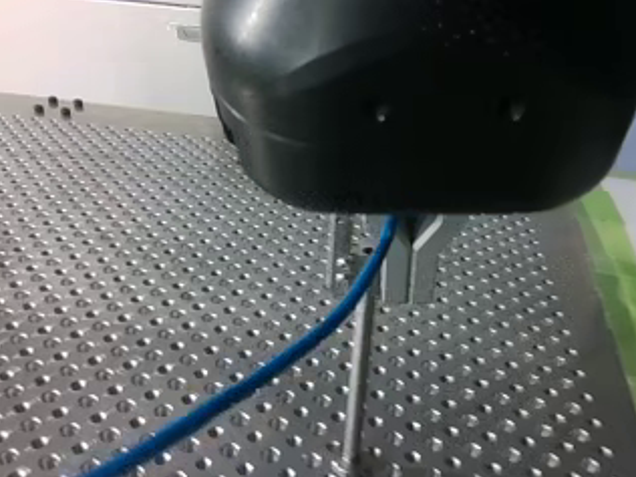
### Kindly provide the distance between the point at column 71, row 19 and the thin post at pixel column 357, row 385. Give it in millimeters.
1092 mm.

### Kindly provide the distance between the point at column 33, row 113 and the point at column 137, row 113. Give it in millimeters.
105 mm.

### Kindly provide the distance between the point at column 143, row 141 and the point at column 21, row 145. Give it in millimeters.
110 mm.

### Kindly provide the distance between the point at column 602, row 310 and the point at column 548, row 397. Give it in millimeters.
111 mm.

### Which of these is closer to the viewer: the thin post at pixel column 357, row 385 or the point at column 602, row 310?
The thin post at pixel column 357, row 385.

### depth of the point at column 71, row 19
Give it in millimeters.
1147 mm.

